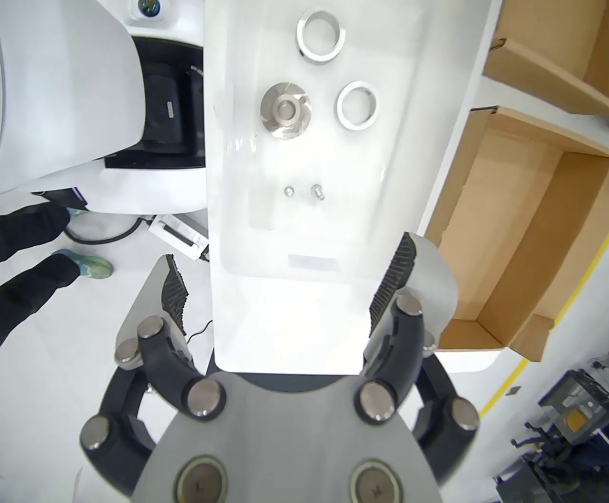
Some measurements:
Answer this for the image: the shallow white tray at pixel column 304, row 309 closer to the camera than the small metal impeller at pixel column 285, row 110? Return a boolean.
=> False
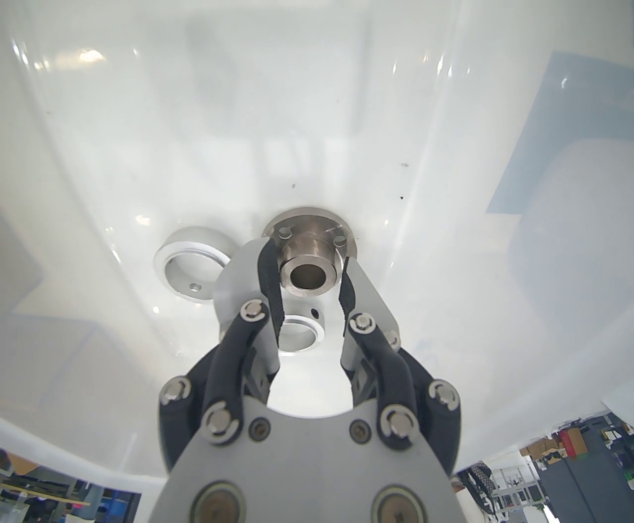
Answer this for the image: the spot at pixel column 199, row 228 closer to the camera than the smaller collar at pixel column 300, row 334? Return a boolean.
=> True
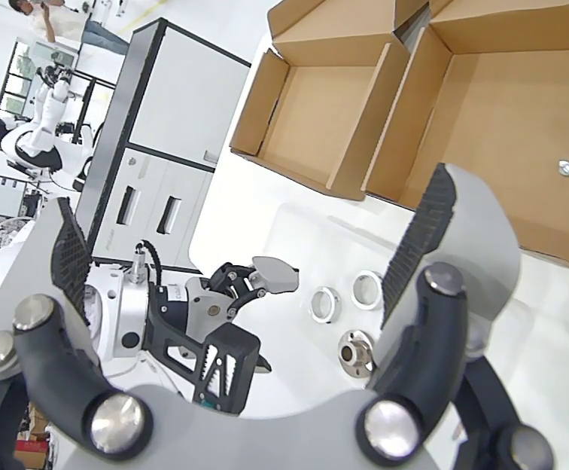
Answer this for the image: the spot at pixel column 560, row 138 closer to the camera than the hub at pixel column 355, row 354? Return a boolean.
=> True
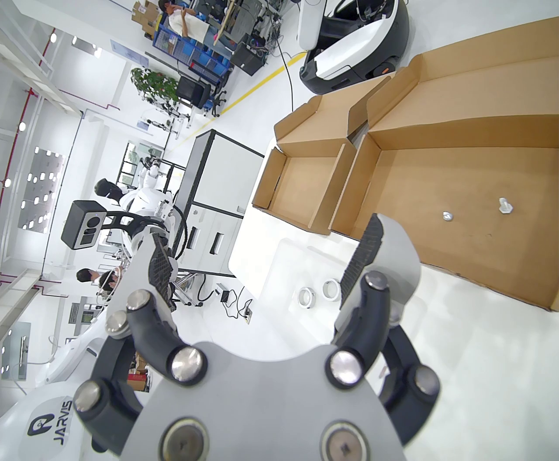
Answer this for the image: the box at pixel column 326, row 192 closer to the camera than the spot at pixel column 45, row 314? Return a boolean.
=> True
